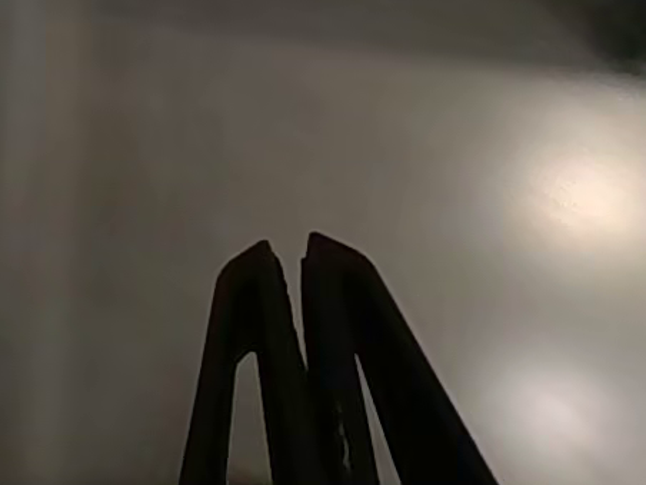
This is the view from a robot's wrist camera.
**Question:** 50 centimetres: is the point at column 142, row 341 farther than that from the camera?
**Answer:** Yes.

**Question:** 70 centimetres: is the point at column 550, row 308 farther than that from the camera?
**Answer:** Yes.

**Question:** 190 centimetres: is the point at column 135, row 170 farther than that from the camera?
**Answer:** No.

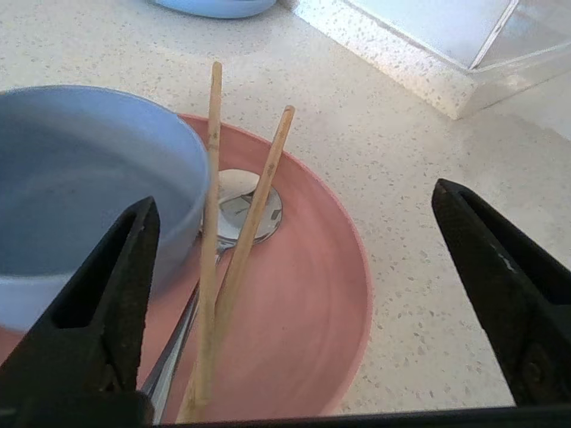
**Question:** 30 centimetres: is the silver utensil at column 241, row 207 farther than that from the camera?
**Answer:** No.

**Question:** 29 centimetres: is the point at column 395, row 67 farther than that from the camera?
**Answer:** Yes.

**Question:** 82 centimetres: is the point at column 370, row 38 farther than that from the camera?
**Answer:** No.

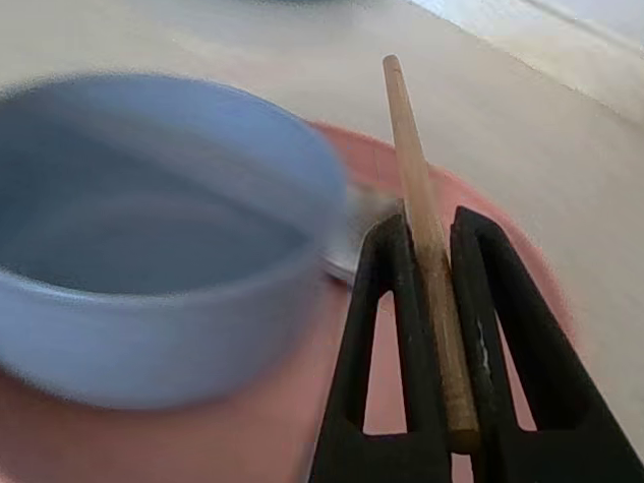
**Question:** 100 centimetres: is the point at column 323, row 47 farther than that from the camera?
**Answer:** No.

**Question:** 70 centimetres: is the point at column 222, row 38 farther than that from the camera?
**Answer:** No.

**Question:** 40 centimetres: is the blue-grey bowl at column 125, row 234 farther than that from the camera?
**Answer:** No.

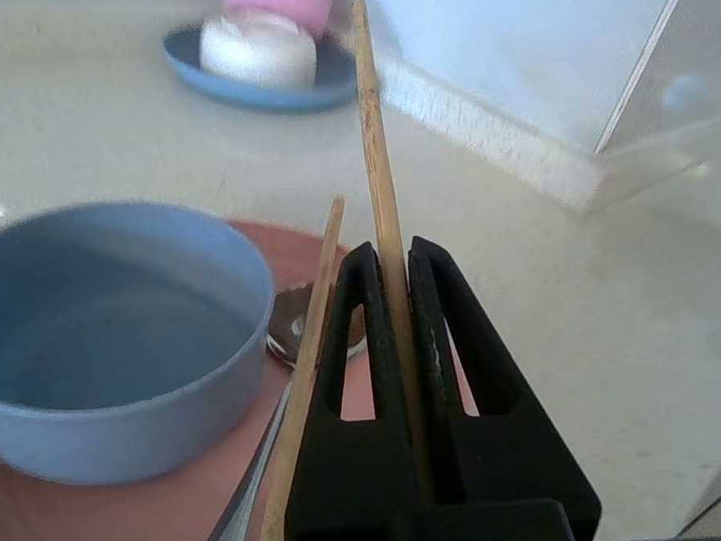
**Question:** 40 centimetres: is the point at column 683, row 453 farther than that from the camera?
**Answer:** No.

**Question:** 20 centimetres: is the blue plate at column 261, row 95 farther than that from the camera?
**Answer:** Yes.

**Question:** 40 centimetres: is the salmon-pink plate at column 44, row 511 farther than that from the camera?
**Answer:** No.

